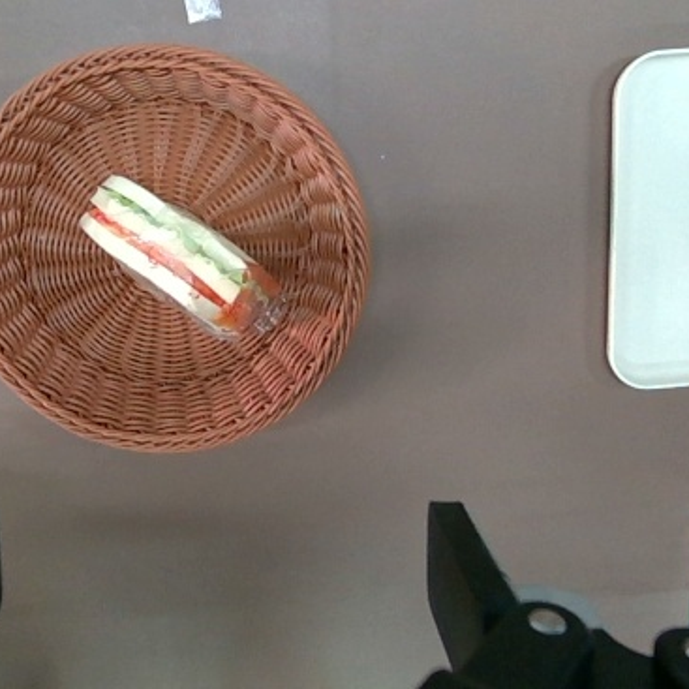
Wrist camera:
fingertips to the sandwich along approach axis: 30 cm
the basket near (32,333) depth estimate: 55 cm
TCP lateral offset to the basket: Left: 16 cm
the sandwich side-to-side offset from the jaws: Left: 4 cm
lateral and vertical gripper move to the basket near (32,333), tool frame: Left: 16 cm, down: 8 cm
